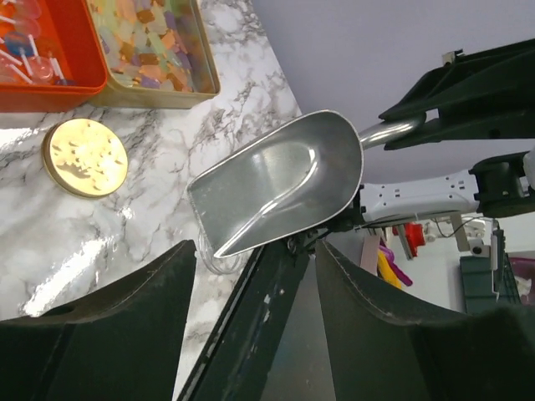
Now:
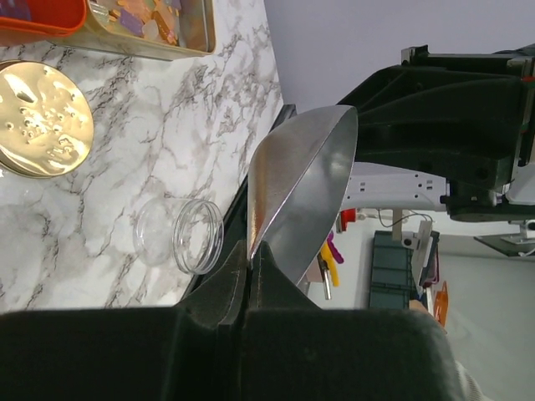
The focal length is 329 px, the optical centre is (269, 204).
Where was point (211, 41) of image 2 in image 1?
[217, 84]
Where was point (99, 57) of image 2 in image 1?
[130, 112]
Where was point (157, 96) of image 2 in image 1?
[181, 136]
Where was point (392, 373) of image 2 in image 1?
on the gripper
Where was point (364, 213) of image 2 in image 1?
[432, 234]
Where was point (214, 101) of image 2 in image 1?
[235, 137]
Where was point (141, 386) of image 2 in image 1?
on the gripper
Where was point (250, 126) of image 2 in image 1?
hidden
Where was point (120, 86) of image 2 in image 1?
[148, 131]
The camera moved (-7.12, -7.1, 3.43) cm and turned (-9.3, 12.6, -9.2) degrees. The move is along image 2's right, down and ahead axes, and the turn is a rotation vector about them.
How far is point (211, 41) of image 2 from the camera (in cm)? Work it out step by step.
Same point in image 1: (217, 84)
Lens distortion: small
With the camera's turn undone = (217, 84) rotated by (9.3, -12.6, 9.2) degrees = (159, -5)
Parallax in x = 159 − 211 = -52 px
Pixels from centre = 159 − 269 = -110 px
Depth = (focal length × move right − pixels from centre × move ahead) / parallax = (329 × (-7.12) − (-110) × 3.43) / (-52) = (-2342.48 − (-377.3)) / (-52) = -1965.18 / (-52) = 37.8 cm
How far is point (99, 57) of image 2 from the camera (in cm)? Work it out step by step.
Same point in image 1: (130, 112)
Lens distortion: small
With the camera's turn undone = (130, 112) rotated by (9.3, -12.6, 9.2) degrees = (46, 1)
Parallax in y = 1 − 57 = -56 px
Pixels from centre = 1 − 204 = -203 px
Depth = (focal length × move down − pixels from centre × move ahead) / parallax = (329 × (-7.1) − (-203) × 3.43) / (-56) = (-2335.9 − (-696.29)) / (-56) = -1639.61 / (-56) = 29.3 cm
